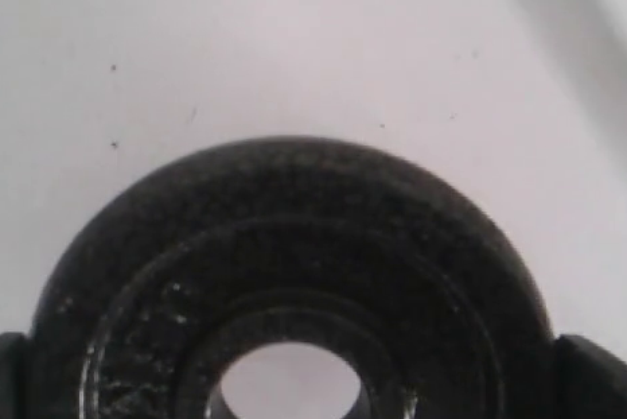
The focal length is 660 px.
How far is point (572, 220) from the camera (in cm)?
16.5
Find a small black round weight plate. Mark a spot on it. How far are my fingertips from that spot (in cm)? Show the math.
Where the fingertips would meet: at (293, 380), depth ~ 12.0 cm
Small black round weight plate: at (333, 245), depth ~ 10.3 cm
Ahead = object depth - fingertip depth = 10.3 - 12.0 = -1.7 cm
Right of the fingertips ~ 0.6 cm
Down from the fingertips ~ -2.5 cm
Distance = sqrt(ahead**2 + right**2 + down**2) = sqrt((-1.7)**2 + 0.6**2 + (-2.5)**2) = 3.1 cm
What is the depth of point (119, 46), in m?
0.144
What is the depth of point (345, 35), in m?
0.149
